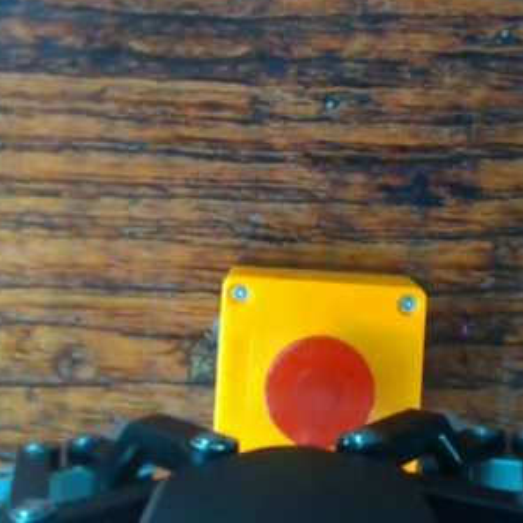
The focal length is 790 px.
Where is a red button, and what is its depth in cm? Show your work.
Position in the image: (319, 379)
Endpoints: (273, 421), (363, 360)
Span in pixels = √((363 - 273)² + (421 - 360)²) = 109 px
Physical span ≈ 3.9 cm
Distance from the camera = focal length · physical span / span in pixels = 790 · 3.9 / 109 = 28.3 cm
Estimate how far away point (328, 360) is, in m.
0.289
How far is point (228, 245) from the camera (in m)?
0.364
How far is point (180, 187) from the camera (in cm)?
36.2
